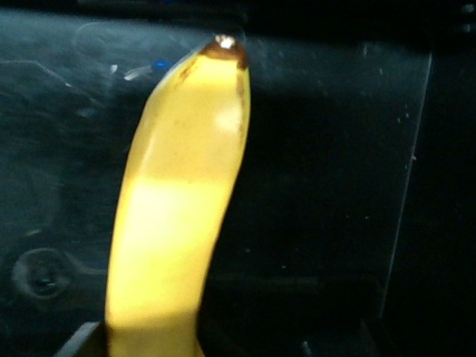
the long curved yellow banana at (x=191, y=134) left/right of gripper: Left
